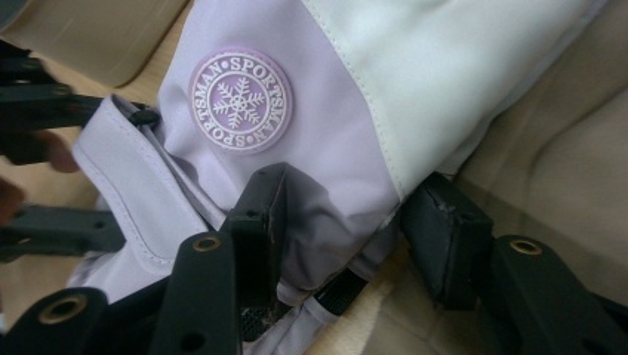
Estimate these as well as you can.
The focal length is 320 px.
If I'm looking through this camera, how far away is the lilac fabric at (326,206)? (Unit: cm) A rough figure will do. 9 centimeters or so.
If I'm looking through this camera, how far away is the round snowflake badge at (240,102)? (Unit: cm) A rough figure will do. 9 centimeters or so.
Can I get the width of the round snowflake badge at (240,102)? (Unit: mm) About 31 millimeters across.
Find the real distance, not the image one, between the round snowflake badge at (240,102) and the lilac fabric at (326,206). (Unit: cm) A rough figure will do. Estimated: 4 centimeters.
